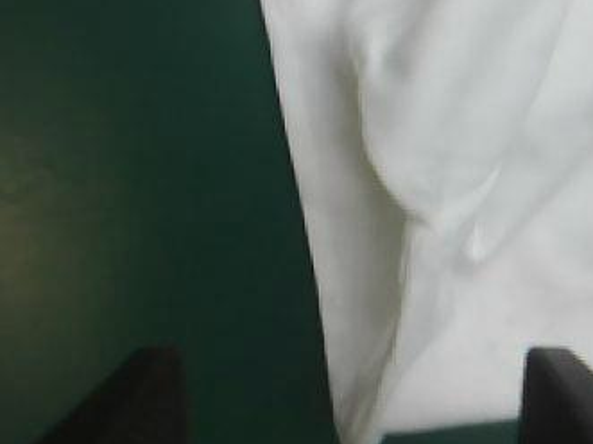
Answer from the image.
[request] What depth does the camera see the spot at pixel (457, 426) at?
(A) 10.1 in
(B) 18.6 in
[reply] A
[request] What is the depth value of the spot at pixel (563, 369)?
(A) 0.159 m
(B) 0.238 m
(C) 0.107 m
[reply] C
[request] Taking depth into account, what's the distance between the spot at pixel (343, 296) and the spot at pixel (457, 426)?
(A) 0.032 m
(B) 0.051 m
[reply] B
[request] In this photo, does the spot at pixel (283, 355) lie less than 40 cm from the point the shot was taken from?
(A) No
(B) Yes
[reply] B
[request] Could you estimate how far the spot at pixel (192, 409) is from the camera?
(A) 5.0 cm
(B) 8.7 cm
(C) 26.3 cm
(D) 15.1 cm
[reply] C
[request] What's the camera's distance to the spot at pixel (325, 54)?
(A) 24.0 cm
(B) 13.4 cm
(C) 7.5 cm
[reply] A
